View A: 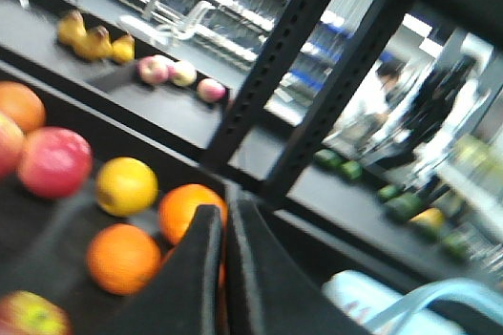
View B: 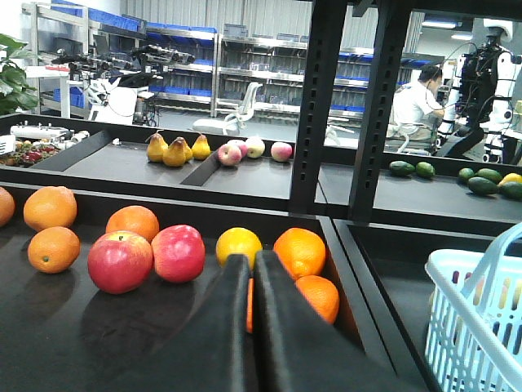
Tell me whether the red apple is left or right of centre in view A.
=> left
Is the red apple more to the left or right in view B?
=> left
